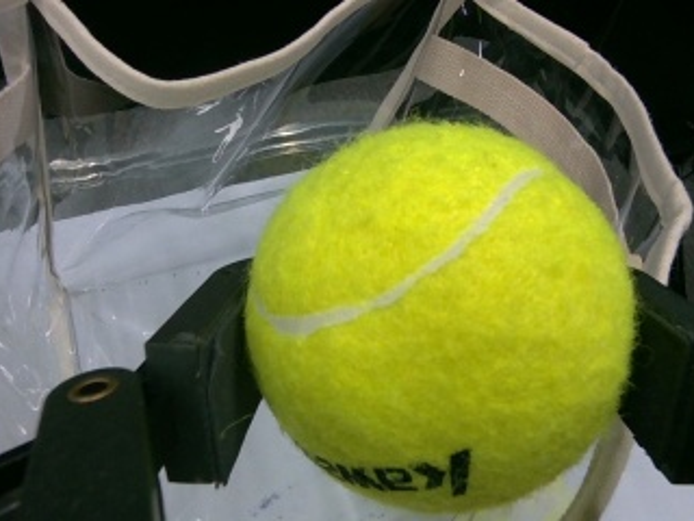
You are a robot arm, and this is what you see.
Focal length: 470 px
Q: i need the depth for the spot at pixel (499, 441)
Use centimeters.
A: 6.3
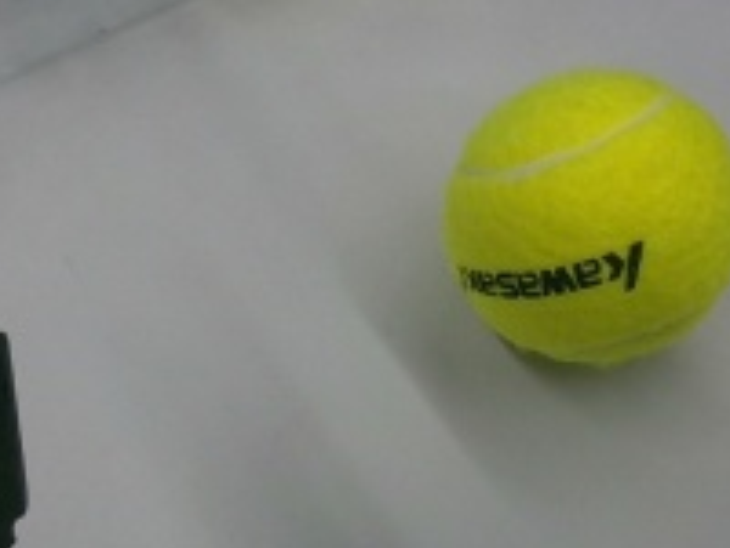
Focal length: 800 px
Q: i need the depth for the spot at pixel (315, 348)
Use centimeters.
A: 20.6
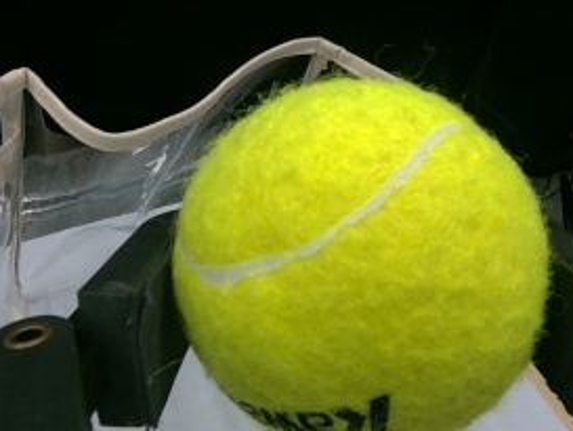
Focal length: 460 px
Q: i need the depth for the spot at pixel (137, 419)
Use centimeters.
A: 7.3
